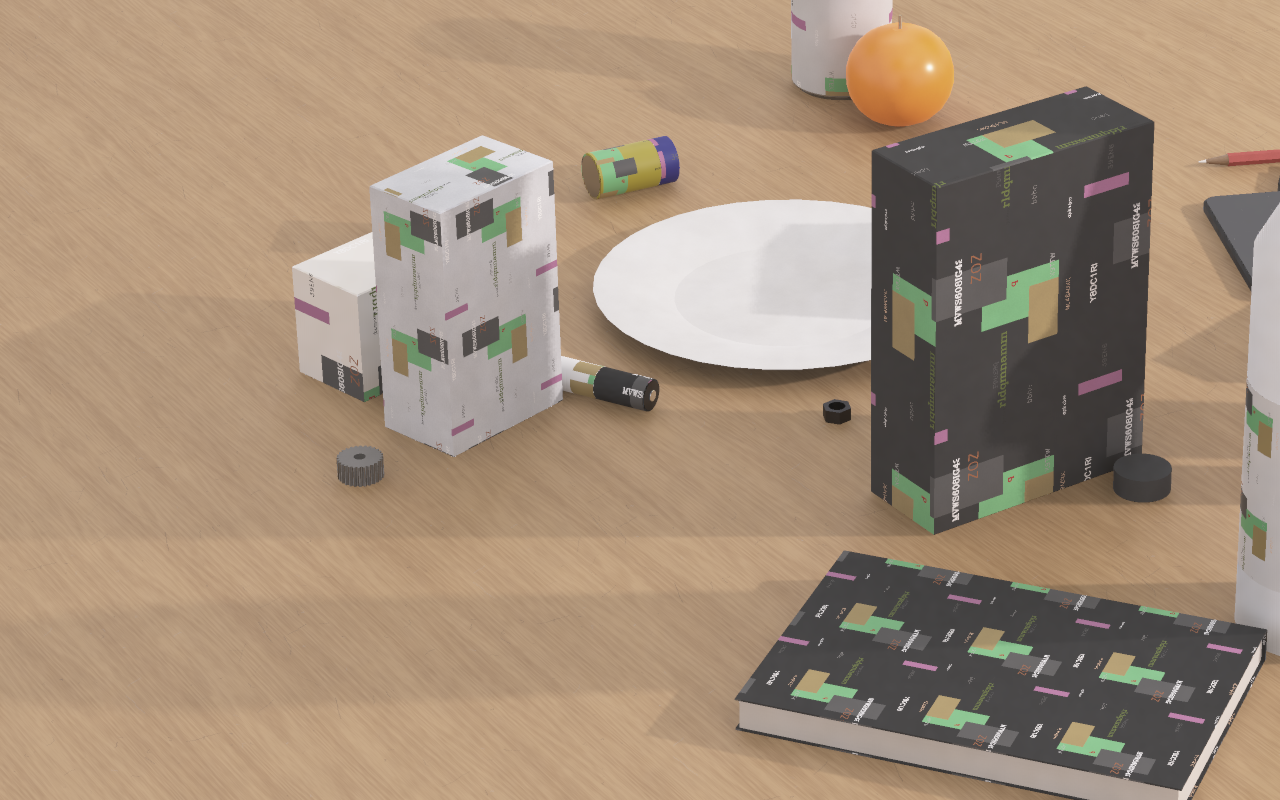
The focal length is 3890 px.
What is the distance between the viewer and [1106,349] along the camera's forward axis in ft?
7.561

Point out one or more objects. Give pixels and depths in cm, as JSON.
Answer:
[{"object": "book", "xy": [1004, 682], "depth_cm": 210.5}]

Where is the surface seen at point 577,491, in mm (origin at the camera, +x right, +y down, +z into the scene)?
(-38, 55, 2345)

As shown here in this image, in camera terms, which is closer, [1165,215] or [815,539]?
[815,539]

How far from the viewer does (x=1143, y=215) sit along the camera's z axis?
227.8 cm

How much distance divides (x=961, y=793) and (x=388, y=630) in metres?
0.359

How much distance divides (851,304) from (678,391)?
157 mm

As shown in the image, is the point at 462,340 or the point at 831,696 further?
the point at 462,340

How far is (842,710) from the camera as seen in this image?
6.841 ft

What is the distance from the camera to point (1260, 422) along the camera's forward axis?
2109 mm

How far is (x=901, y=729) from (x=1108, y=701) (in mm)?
115

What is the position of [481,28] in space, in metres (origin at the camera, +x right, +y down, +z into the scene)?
(-0.122, -0.285, 2.990)

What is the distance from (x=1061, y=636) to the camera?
214.5cm

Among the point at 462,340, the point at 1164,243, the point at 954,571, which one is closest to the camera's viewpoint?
the point at 954,571

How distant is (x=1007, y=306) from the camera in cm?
224.6

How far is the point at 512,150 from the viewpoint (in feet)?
7.823

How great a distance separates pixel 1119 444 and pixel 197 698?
58.3 centimetres

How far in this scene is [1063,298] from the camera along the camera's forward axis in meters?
2.269
